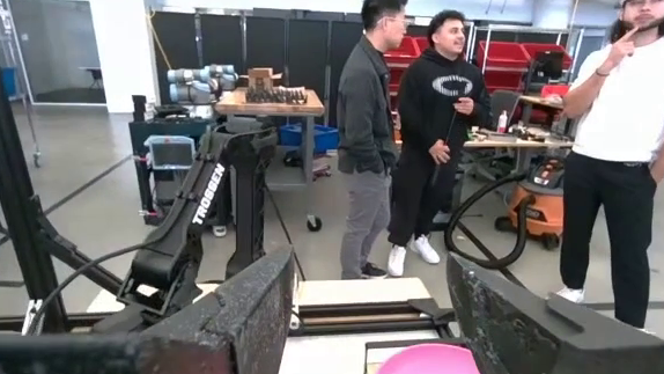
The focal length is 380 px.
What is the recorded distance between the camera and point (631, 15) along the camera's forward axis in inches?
63.79

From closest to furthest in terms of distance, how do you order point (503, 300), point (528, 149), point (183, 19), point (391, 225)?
point (503, 300) → point (391, 225) → point (528, 149) → point (183, 19)

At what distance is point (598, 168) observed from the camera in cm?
177.0

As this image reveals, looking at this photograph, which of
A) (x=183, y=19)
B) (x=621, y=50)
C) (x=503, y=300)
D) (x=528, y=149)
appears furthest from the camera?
(x=183, y=19)

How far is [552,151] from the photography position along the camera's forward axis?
3.062m

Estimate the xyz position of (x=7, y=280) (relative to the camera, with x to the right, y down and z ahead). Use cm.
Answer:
(-190.5, 55.0, 215.4)

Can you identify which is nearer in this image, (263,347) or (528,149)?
(263,347)

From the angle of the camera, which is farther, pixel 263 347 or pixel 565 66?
pixel 565 66

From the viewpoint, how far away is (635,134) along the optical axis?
1.651 m

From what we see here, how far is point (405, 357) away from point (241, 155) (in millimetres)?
377

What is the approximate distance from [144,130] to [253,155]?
226.1cm

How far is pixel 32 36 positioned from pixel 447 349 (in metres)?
5.862

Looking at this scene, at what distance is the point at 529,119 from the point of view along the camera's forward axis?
3.814m

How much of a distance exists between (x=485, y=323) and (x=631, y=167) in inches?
81.44

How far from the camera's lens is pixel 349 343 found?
0.695 meters

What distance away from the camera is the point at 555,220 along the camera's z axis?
9.128 ft

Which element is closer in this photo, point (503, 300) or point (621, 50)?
point (503, 300)

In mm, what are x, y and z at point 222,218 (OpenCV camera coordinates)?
(-844, 242, 2883)

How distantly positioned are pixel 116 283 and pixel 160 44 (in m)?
4.180

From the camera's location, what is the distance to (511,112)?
11.599ft

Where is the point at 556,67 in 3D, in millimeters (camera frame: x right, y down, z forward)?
(2423, -1283, 4065)

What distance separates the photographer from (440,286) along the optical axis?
7.542 ft

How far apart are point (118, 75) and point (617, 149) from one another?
16.320 feet
